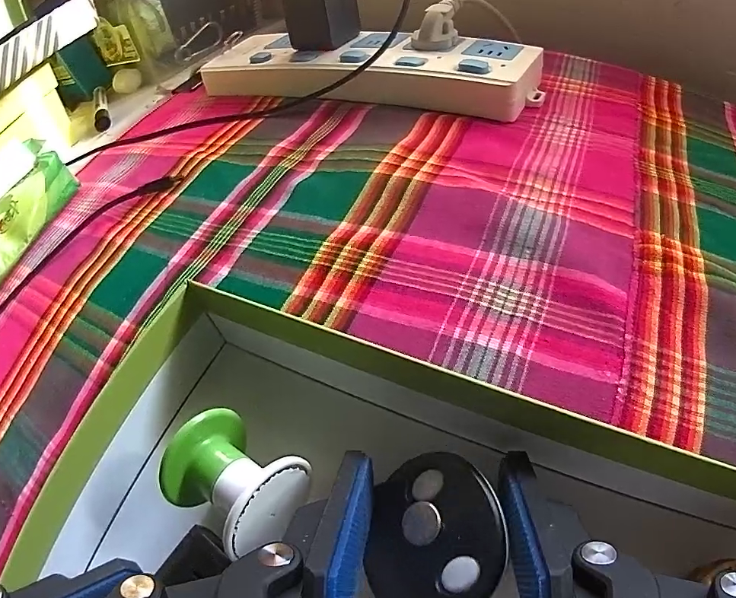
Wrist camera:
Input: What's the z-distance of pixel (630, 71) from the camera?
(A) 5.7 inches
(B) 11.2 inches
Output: B
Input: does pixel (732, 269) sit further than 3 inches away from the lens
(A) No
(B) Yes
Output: B
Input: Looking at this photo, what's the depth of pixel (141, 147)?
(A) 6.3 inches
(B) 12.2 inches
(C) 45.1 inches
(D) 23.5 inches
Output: B
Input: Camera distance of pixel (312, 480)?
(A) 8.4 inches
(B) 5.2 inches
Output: B
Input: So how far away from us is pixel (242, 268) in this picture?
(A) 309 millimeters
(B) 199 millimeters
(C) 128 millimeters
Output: B
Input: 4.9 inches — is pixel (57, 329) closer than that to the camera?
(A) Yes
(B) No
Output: B
